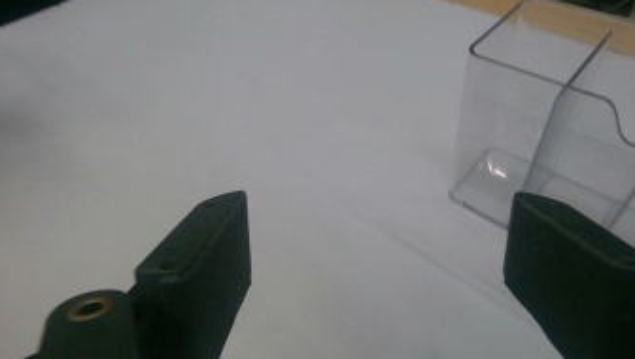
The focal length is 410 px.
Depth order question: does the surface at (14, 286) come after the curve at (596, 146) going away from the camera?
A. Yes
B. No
A. Yes
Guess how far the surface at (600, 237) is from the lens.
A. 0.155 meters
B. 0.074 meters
B. 0.074 meters
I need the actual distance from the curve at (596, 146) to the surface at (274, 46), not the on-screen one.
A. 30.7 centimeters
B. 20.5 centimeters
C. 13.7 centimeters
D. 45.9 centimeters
A. 30.7 centimeters
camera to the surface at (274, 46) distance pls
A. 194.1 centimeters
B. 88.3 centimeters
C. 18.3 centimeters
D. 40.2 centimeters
D. 40.2 centimeters
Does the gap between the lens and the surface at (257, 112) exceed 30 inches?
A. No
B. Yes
A. No
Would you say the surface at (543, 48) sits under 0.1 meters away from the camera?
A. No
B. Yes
A. No
